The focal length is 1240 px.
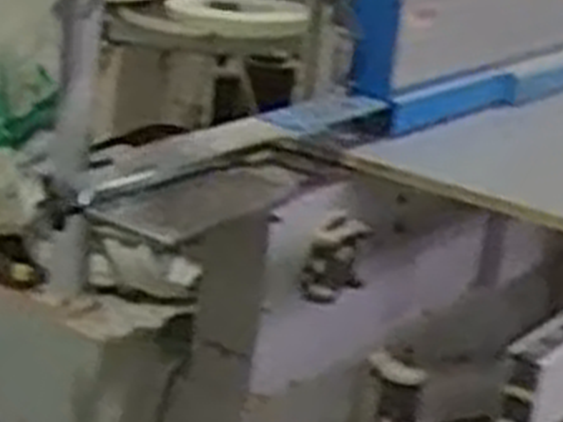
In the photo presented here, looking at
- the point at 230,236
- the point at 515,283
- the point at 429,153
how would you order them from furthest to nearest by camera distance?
the point at 515,283, the point at 429,153, the point at 230,236

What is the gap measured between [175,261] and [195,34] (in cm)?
43.6

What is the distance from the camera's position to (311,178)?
1793 millimetres

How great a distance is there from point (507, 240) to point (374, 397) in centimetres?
43.8

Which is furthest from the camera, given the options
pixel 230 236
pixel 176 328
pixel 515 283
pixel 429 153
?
pixel 515 283

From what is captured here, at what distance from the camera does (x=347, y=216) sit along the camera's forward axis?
1844 mm

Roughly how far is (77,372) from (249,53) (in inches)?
27.90

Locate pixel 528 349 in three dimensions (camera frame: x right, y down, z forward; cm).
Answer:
(26.0, 14.6, 135.1)

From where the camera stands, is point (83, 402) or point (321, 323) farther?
point (83, 402)

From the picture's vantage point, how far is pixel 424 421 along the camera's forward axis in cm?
220.5

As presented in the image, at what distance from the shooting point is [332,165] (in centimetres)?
182.7

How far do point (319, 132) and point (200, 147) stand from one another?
191mm

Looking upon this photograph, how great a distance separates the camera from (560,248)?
109.65 inches

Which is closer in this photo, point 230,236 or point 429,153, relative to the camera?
point 230,236

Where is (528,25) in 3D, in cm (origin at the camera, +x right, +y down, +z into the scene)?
(43.6, -32.9, 221.9)

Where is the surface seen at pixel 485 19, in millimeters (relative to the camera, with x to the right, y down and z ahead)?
(340, -321, 2084)

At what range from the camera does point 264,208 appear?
1.744 metres

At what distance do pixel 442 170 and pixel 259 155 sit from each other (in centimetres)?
48.7

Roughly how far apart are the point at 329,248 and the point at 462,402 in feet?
1.803

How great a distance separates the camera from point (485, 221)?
7.282 feet

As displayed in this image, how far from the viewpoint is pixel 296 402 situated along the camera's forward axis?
6.435 ft

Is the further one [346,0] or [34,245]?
[34,245]

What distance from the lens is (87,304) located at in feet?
7.046
